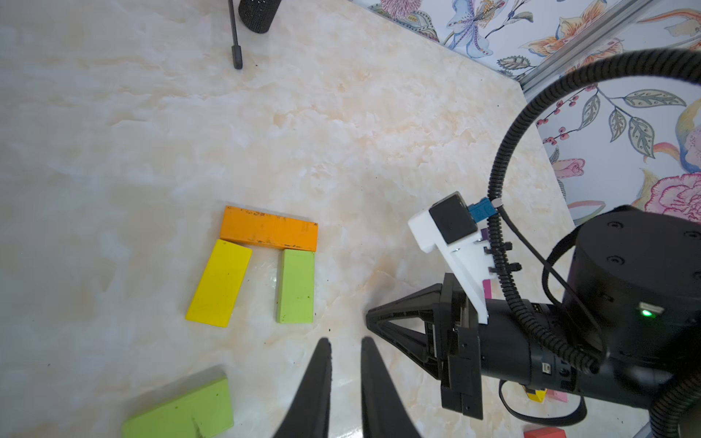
The lime green block seen at [296, 287] is roughly 33 mm across.
In the comparison between the orange block seen at [269, 229] and the yellow block seen at [219, 283], the closer to the camera is the yellow block.
Measured in 3D, the distance from the orange block seen at [269, 229] to the yellow block seen at [219, 283] is 58 mm.
